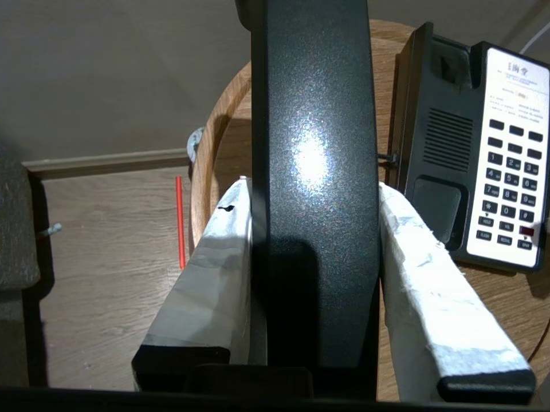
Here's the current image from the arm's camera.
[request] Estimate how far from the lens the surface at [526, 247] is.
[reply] 0.327 metres
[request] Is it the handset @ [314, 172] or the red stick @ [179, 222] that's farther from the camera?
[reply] the red stick
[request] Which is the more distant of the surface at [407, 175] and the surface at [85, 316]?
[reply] the surface at [85, 316]
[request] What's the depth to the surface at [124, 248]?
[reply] 0.834 metres
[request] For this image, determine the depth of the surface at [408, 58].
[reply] 0.343 metres
